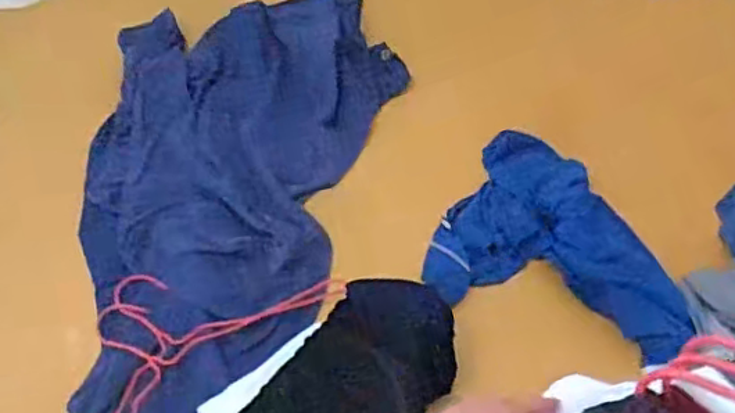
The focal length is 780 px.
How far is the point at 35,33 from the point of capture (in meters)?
1.298

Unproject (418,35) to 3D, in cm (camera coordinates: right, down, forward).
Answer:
(8.7, -29.4, 134.9)

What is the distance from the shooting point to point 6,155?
1.278 m

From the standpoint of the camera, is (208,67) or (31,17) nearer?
(208,67)

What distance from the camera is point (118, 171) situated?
40.47 inches

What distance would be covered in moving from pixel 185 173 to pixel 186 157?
0.026 meters

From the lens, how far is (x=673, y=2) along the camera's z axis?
48.38 inches

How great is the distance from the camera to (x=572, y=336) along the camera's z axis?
0.963 meters

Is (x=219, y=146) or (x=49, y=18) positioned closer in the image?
(x=219, y=146)

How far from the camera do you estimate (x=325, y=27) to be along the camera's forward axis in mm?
1122

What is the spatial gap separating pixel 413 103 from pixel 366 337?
56.4 cm

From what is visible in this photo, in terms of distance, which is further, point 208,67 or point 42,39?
point 42,39

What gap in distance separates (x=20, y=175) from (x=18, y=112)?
0.103 metres

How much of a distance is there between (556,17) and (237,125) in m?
0.565

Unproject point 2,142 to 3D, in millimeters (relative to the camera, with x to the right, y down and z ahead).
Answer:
(-594, -105, 1276)

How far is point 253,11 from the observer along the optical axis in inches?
46.04

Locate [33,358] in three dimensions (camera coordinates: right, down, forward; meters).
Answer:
(-0.527, 0.240, 1.241)

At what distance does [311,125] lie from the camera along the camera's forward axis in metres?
1.044

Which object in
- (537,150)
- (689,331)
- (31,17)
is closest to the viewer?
(689,331)

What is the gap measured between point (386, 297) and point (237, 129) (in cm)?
34.1

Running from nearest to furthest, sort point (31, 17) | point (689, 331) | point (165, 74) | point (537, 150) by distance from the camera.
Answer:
point (689, 331), point (537, 150), point (165, 74), point (31, 17)

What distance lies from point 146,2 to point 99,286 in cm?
62.6

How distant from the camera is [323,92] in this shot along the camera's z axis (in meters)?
1.073
